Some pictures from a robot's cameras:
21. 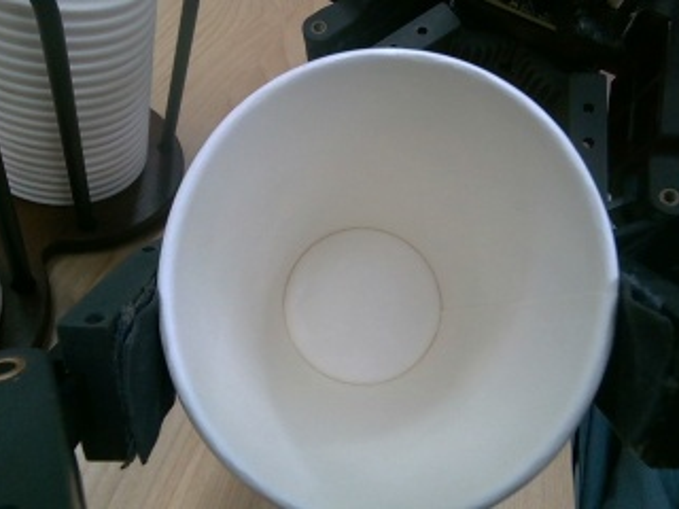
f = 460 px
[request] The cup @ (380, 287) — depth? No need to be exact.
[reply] 121 mm
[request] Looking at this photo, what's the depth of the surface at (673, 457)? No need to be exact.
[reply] 72 mm
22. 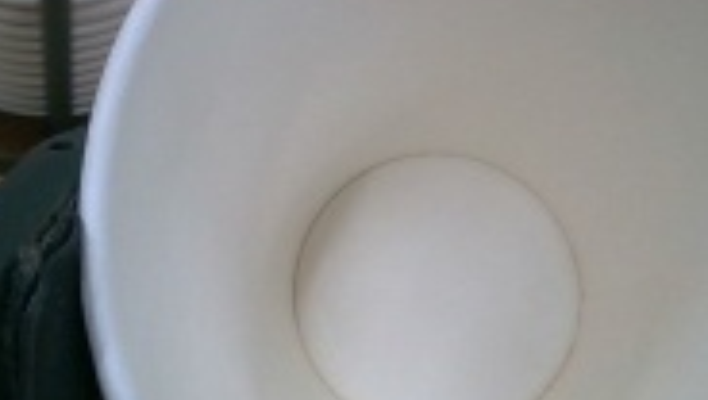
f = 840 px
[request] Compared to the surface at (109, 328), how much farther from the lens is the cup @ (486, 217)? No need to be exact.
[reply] 54 mm
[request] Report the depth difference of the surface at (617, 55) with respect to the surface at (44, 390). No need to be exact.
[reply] 25 mm
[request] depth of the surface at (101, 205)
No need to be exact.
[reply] 77 mm
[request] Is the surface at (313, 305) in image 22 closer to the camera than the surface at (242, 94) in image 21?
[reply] yes
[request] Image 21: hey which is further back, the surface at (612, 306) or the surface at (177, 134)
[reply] the surface at (177, 134)
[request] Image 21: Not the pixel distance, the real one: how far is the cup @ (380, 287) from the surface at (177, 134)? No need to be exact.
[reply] 199 mm
